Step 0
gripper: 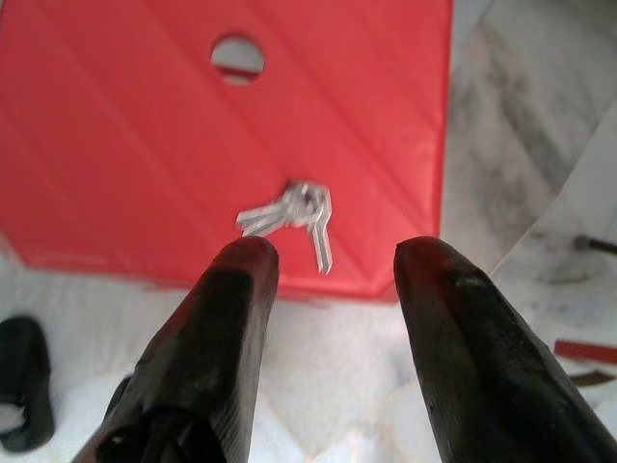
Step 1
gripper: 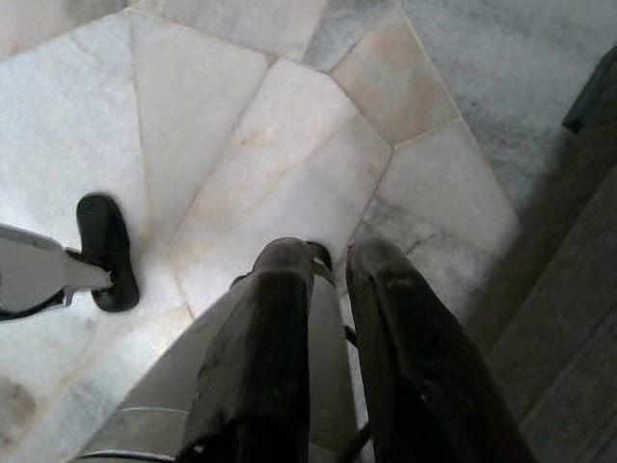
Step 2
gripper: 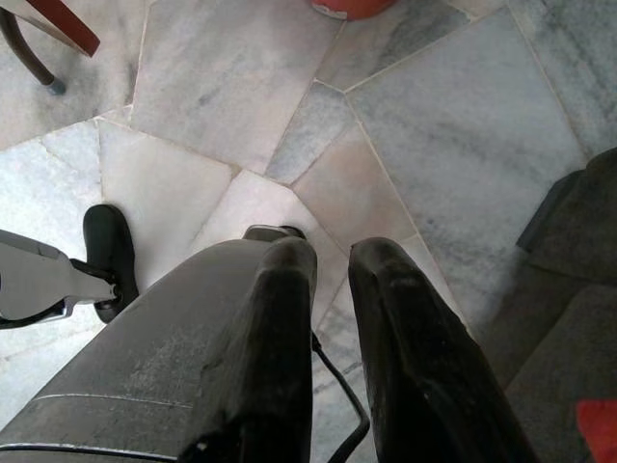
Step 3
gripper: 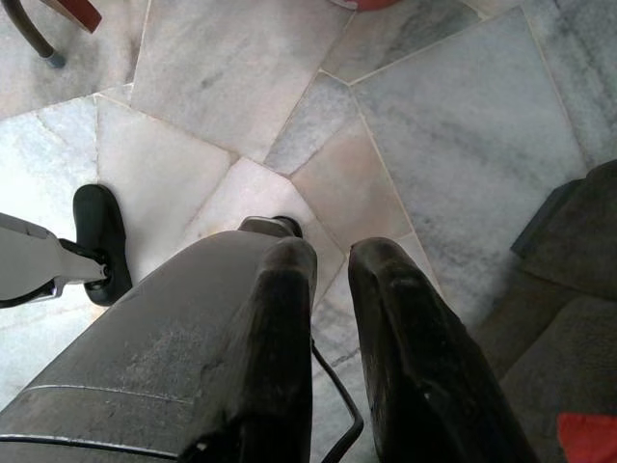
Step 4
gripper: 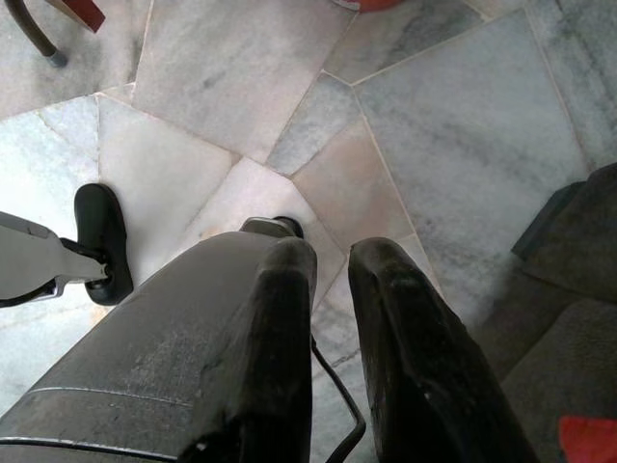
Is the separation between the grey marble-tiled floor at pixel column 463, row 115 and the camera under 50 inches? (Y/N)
Y
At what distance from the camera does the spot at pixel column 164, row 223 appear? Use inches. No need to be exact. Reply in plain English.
Maybe 25 inches.
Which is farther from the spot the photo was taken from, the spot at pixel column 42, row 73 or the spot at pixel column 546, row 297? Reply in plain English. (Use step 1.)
The spot at pixel column 42, row 73 lies farther out.
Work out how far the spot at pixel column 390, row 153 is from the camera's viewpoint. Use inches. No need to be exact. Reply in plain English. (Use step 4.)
Close to 24 inches.
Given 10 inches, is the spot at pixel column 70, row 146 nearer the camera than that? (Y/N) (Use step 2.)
N
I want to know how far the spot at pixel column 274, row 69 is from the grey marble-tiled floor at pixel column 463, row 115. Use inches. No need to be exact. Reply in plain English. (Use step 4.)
Just about 12 inches.
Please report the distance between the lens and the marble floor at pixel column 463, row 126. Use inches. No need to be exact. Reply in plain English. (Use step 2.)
Roughly 24 inches.
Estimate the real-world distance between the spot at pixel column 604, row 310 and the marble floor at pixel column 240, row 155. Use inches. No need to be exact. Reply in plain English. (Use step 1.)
Close to 20 inches.
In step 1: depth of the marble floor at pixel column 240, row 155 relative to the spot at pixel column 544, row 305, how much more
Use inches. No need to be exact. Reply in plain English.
10 inches, approximately.
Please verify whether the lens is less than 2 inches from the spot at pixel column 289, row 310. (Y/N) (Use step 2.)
N
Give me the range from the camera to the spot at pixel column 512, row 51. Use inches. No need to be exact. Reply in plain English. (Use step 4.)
Depth: 24 inches.
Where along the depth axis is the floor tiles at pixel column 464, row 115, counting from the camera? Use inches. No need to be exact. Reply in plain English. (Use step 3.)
The floor tiles at pixel column 464, row 115 sits about 24 inches away.
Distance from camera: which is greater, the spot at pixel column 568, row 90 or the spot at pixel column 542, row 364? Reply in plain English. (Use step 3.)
Probably the spot at pixel column 568, row 90.
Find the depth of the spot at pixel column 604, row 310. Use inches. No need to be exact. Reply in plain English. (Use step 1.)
Close to 12 inches.
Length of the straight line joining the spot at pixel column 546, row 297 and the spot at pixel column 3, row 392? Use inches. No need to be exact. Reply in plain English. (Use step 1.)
Somewhere around 33 inches.
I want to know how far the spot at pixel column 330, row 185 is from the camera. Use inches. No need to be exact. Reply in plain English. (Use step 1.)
The camera is 25 inches from the spot at pixel column 330, row 185.
